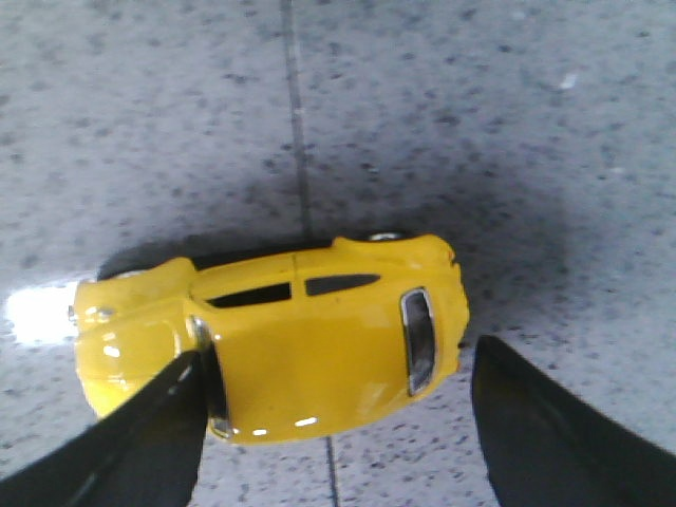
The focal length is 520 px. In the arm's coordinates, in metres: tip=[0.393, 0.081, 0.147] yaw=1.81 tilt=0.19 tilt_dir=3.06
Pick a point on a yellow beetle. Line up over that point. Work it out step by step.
Yellow beetle: at (332, 337)
Spot straight below the gripper: (348, 384)
Error right in the image ≈ -0.004 m
Error up in the image ≈ 0.012 m
Image right, in the arm's axes = (cos(yaw), sin(yaw)) = (cos(1.81), sin(1.81)) = (-0.237, 0.972)
Image up, in the arm's axes = (-sin(yaw), cos(yaw)) = (-0.972, -0.237)
Move = error right * image right + error up * image up = -0.004 * (-0.237, 0.972) + 0.012 * (-0.972, -0.237) = (-0.011, -0.007) m
Target = tip + move = (0.393, 0.081) + (-0.011, -0.007) = (0.382, 0.074) m
Distance to move = sqrt((-0.011)^2 + (-0.007)^2) = 0.013 m
Lined up before moving (within 0.02 m)? 0.013 < 0.02, so yes
